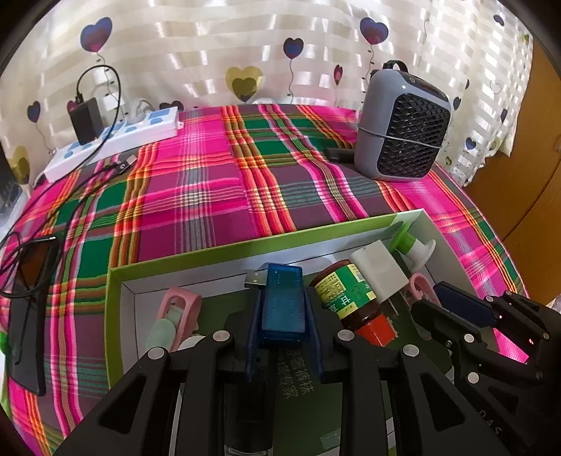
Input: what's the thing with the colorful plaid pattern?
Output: it's a tablecloth.
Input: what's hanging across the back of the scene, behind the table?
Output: it's a pale curtain printed with hearts.
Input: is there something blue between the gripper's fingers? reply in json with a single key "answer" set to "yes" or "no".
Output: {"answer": "yes"}
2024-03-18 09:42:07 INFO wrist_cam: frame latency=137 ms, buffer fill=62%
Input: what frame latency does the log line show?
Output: the frame latency is 137 ms.
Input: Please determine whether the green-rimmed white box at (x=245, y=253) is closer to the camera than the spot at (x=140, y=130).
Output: yes
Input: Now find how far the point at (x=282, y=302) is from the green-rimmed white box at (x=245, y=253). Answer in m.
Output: ~0.036 metres
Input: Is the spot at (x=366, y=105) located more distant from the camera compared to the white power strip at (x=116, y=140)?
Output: no
